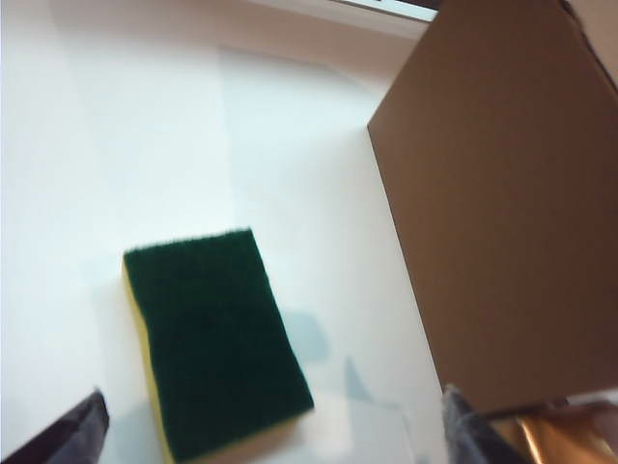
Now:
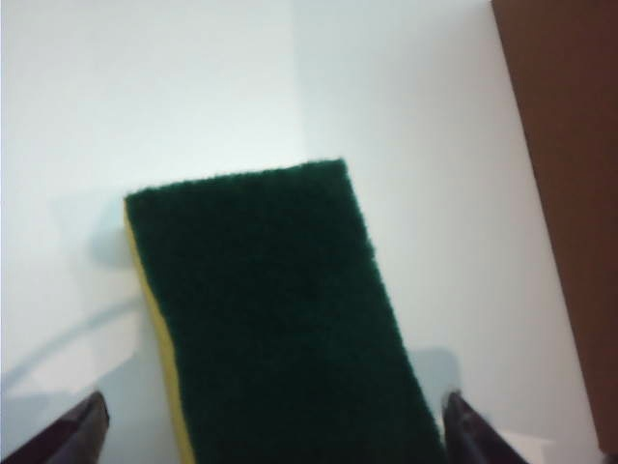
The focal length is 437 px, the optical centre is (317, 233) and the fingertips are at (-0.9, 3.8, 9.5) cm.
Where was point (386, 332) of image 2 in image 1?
[274, 324]
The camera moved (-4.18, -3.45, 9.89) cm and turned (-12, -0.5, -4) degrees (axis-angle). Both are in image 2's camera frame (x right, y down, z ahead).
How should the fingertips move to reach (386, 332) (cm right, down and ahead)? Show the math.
Match in image 1: (274, 324)
Lens distortion: small
With the camera's turn undone = (274, 324) rotated by (12, 0.5, 4) degrees = (276, 228)
Disparity in x = 276 - 386 = -110 px
Pixels from centre = 276 - 317 = -41 px
Depth = (focal length × move right - pixels from centre × move ahead) / disparity = (437 × (-4.18) - (-41) × 9.89) / (-110) = (-1826.66 - (-405.49)) / (-110) = -1421.17 / (-110) = 12.9 cm
Right of the camera = (x - centre x) × depth / focal length = (386 - 317) × 12.9 / 437 = 2.0 cm
Down from the camera = (y - centre y) × depth / focal length = (332 - 233) × 12.9 / 437 = 2.9 cm
From the fingertips = (right, down, depth) - fingertips = (2.0, 2.9, 12.9) - (-0.9, 3.8, 9.5) = (2.9, -0.9, 3.4) cm
Between the fingers? no
